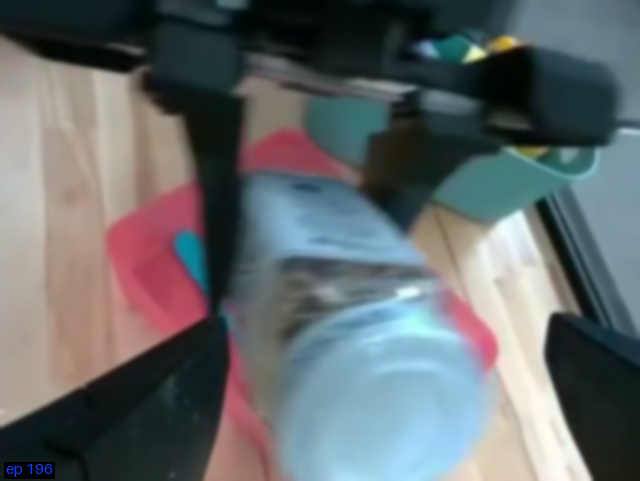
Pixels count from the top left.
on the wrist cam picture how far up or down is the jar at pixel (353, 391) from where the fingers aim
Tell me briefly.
Should be 0.6cm down.
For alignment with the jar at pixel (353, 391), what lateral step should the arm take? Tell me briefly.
For the jar at pixel (353, 391): 1.1cm left.
